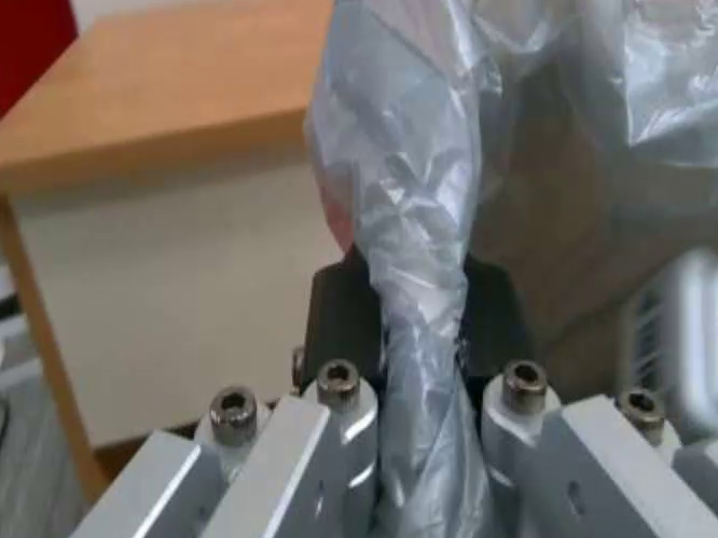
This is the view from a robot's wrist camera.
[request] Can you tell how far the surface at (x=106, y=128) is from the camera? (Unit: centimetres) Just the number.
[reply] 28.6
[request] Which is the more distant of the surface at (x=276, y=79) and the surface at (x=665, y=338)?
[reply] surface at (x=276, y=79)
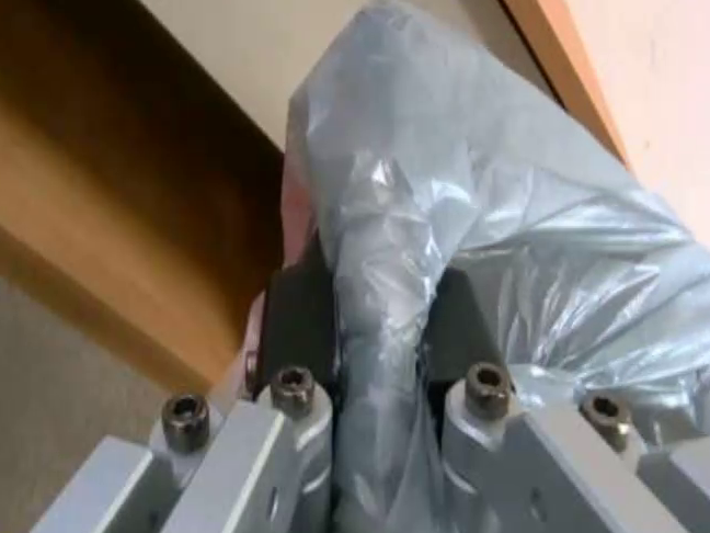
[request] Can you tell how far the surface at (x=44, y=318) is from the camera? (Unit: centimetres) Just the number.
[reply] 45.5
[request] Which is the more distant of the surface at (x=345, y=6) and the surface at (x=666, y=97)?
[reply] surface at (x=666, y=97)
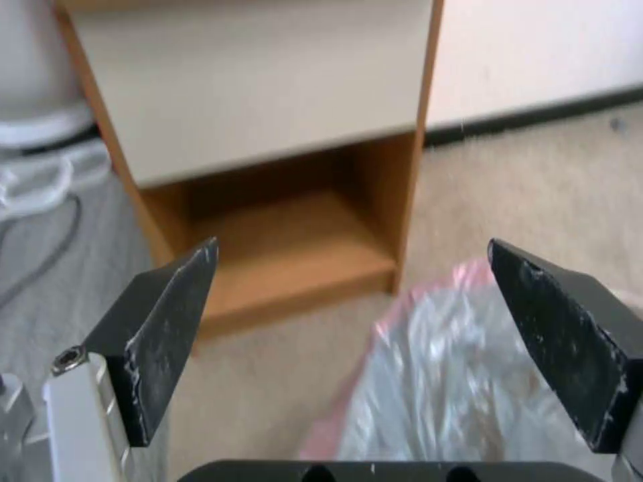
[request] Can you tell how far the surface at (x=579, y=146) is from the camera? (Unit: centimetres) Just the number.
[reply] 94.5
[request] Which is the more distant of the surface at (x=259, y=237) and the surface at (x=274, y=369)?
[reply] surface at (x=259, y=237)
